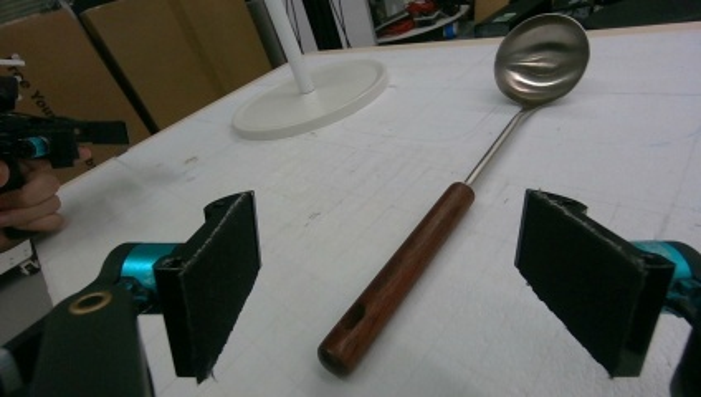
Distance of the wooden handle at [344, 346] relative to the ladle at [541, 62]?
~26.6 centimetres
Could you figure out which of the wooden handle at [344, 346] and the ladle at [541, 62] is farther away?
The ladle
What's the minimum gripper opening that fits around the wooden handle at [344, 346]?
~1.6 centimetres
